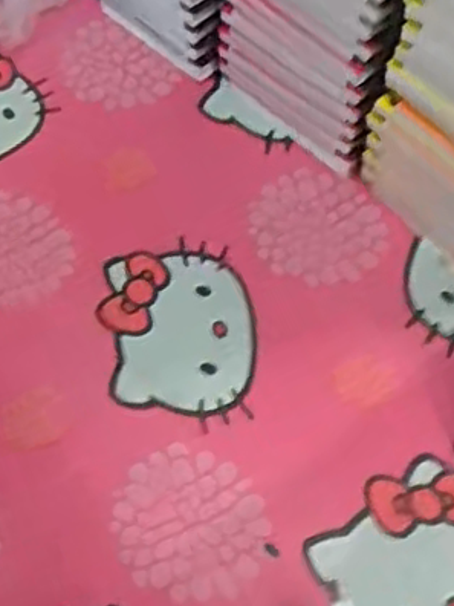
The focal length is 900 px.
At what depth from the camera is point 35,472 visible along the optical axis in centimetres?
38.2

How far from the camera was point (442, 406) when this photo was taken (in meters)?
0.398

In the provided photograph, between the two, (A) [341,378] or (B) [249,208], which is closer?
(A) [341,378]

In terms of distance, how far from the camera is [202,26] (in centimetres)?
46.4

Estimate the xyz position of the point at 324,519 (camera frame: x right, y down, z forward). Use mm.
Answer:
(41, 90, 374)

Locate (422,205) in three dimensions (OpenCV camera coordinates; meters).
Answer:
(0.093, -0.046, 0.438)

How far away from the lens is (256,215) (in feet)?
1.469

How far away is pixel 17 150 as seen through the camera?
1.520ft

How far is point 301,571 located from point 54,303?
168 mm

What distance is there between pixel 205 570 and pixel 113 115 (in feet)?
0.791

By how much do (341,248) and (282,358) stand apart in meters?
0.067

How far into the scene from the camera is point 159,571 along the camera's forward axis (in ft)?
1.188

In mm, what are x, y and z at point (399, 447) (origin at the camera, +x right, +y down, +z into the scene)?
(74, 62, 389)

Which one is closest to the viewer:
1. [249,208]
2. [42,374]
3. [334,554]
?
[334,554]

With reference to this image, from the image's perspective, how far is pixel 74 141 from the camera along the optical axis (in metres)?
0.467

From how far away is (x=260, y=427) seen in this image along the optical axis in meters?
0.394

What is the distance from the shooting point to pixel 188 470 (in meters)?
0.384

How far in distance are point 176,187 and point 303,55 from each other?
8.7cm

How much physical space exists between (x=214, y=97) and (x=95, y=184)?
0.262 feet

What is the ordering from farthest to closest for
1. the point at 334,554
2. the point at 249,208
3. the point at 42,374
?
the point at 249,208 → the point at 42,374 → the point at 334,554

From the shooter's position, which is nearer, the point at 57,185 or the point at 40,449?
the point at 40,449

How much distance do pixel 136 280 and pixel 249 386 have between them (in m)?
0.077
